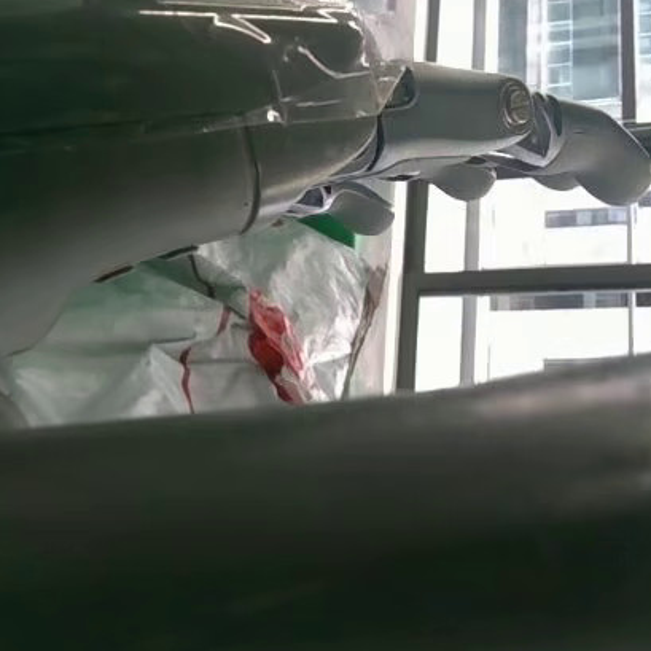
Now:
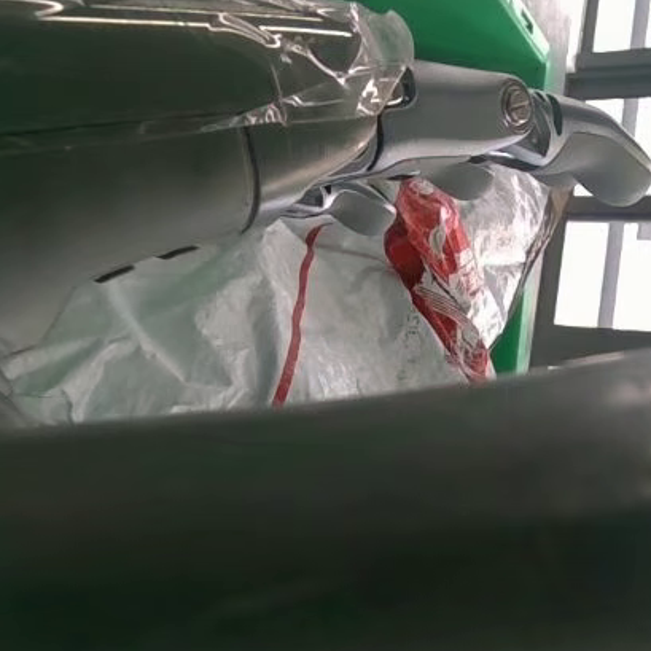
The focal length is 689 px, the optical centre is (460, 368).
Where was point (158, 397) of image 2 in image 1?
hidden
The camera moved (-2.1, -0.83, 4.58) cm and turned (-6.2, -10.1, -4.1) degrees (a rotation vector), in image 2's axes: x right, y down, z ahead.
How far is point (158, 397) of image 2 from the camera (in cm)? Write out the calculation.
In image 1: hidden, so can't triangulate
Depth: about 16.0 cm
